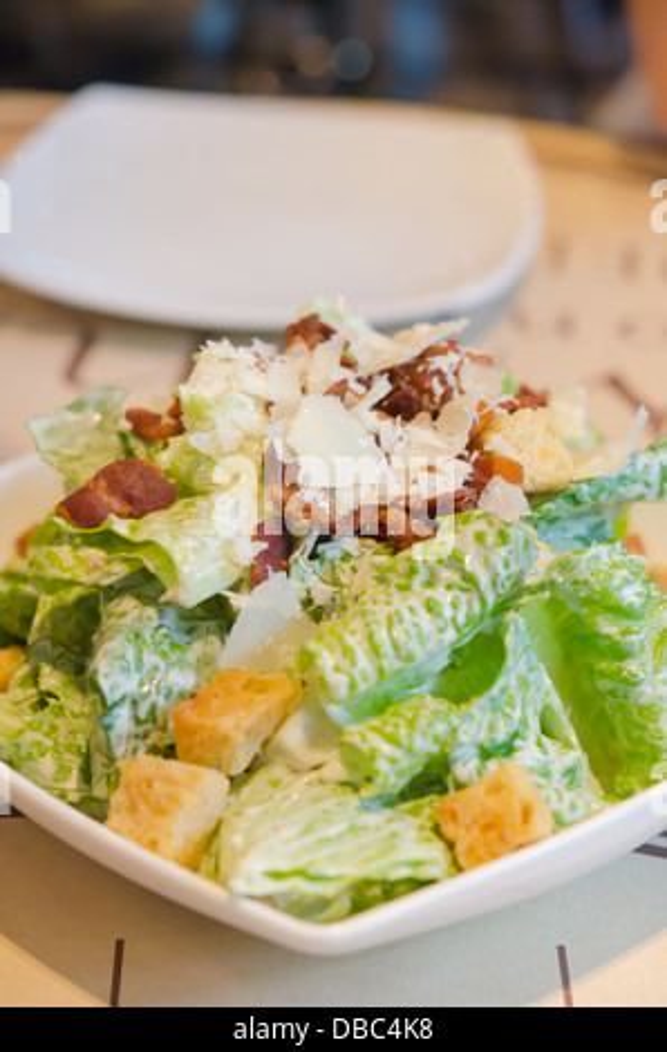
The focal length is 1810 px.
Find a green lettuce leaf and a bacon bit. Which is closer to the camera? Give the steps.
Green lettuce leaf: pixel (321, 844), depth ≈ 31.4 cm
Bacon bit: pixel (119, 493), depth ≈ 36.2 cm
Depths: 31.4 < 36.2
Closer: green lettuce leaf
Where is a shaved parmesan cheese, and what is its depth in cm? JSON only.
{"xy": [399, 345], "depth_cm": 38.9}
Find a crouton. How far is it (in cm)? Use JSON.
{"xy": [231, 719], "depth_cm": 32.6}
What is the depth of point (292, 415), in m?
0.365
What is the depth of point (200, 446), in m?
0.361
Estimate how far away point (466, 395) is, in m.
0.372
